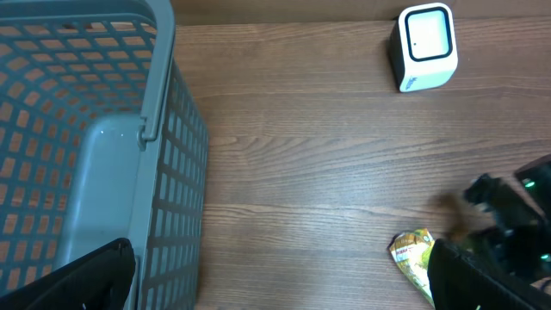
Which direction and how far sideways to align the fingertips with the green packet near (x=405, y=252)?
Approximately 19.1 cm to the right.
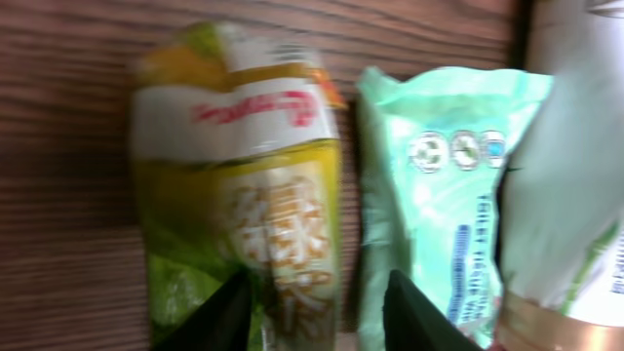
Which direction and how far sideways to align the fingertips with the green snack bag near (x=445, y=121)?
Approximately 4.6 cm to the right.
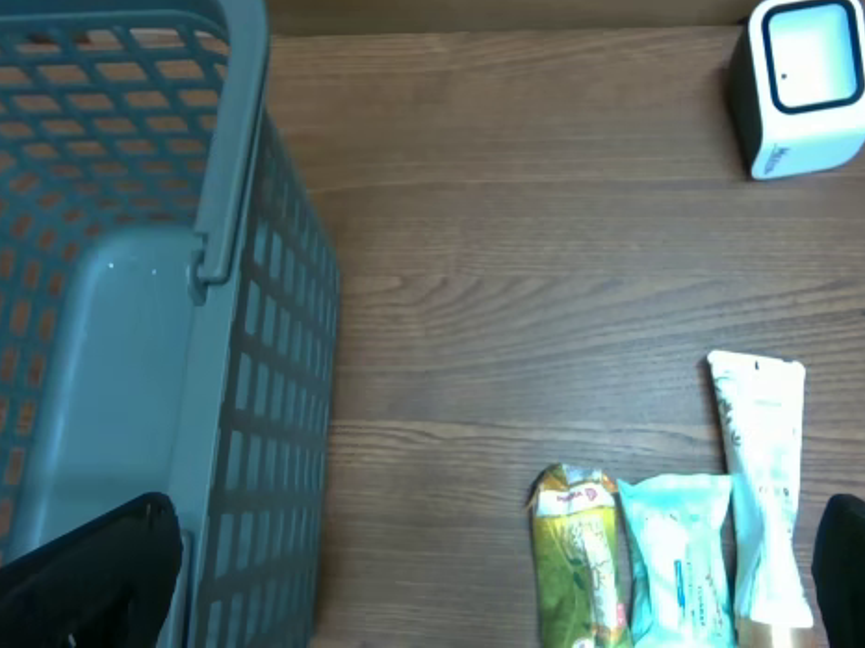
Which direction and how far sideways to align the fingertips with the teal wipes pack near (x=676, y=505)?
Approximately 13.5 cm to the right.
